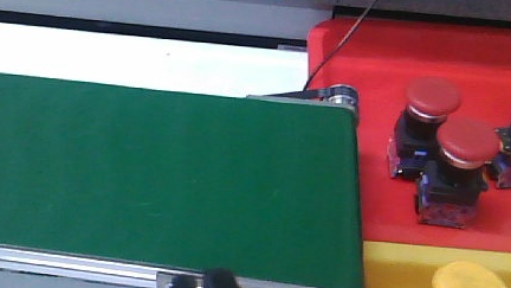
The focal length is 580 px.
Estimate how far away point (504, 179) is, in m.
0.43
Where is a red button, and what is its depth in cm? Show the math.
Position in the image: (433, 96)
Endpoints: (407, 97), (459, 97)
Size in pixels = 459 - 407 = 52 px
Real size ≈ 3.5 cm
Depth = focal length × real size / size in pixels = 580 × 3.5 / 52 = 39.0 cm
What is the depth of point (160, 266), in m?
0.31
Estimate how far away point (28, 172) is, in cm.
36.0
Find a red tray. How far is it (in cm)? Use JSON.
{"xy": [489, 61], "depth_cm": 53.8}
